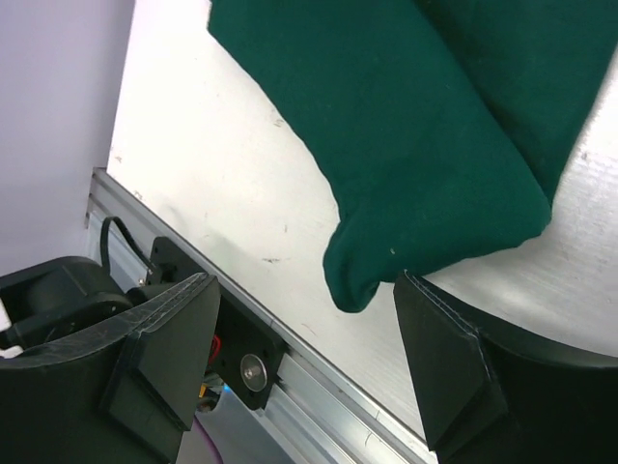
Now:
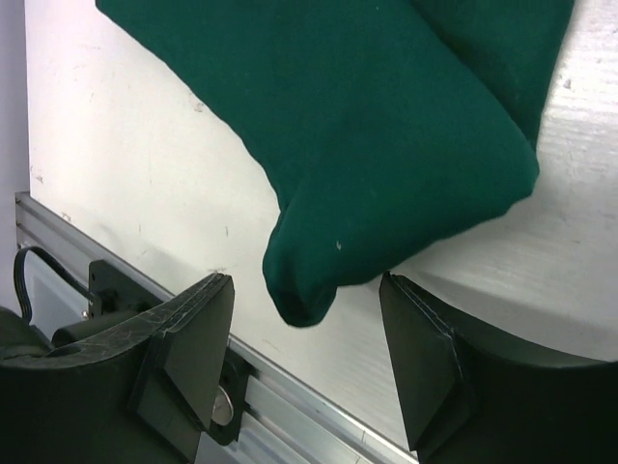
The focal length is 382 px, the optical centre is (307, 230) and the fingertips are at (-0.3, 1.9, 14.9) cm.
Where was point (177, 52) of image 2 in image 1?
[270, 78]
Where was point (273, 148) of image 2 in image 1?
[341, 168]
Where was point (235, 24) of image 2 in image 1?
[326, 64]
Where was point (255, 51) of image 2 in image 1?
[339, 89]
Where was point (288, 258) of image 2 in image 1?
[348, 256]
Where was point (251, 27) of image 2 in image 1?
[339, 69]
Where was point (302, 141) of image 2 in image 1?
[368, 167]
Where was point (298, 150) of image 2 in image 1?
[364, 173]
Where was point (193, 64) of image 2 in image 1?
[283, 89]
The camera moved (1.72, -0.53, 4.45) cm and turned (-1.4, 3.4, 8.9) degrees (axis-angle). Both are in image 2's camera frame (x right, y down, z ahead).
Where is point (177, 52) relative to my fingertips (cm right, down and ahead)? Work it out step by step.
In image 1: (270, 78)
Lens distortion: small
With the camera's turn undone = (270, 78) rotated by (1.4, -3.4, -8.9) degrees = (222, 75)
Disparity in x = 222 - 177 = 45 px
Pixels from centre = 222 - 307 = -85 px
Depth = (focal length * move right - pixels from centre * move ahead) / disparity = (382 * 1.72 - (-85) * 4.45) / 45 = (657.04 - (-378.25)) / 45 = 1035.29 / 45 = 23.0 cm
Right of the camera = (x - centre x) * depth / focal length = (177 - 307) * 23.0 / 382 = -7.8 cm
Down from the camera = (y - centre y) * depth / focal length = (52 - 230) * 23.0 / 382 = -10.7 cm
Offset = (right, down, depth) - fingertips = (-7.8, -10.7, 23.0) - (-0.3, 1.9, 14.9) = (-7.5, -12.6, 8.1) cm
Would closing now pinch that exact spot? no
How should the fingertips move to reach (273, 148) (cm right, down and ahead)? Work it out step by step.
In image 1: (341, 168)
Lens distortion: small
With the camera's turn undone = (341, 168) rotated by (1.4, -3.4, -8.9) degrees = (308, 156)
Disparity in x = 308 - 273 = 35 px
Pixels from centre = 308 - 307 = 1 px
Depth = (focal length * move right - pixels from centre * move ahead) / disparity = (382 * 1.72 - 1 * 4.45) / 35 = (657.04 - 4.45) / 35 = 652.59 / 35 = 18.6 cm
Right of the camera = (x - centre x) * depth / focal length = (273 - 307) * 18.6 / 382 = -1.7 cm
Down from the camera = (y - centre y) * depth / focal length = (148 - 230) * 18.6 / 382 = -4.0 cm
Offset = (right, down, depth) - fingertips = (-1.7, -4.0, 18.6) - (-0.3, 1.9, 14.9) = (-1.4, -5.9, 3.7) cm
Would closing now pinch that exact spot? no
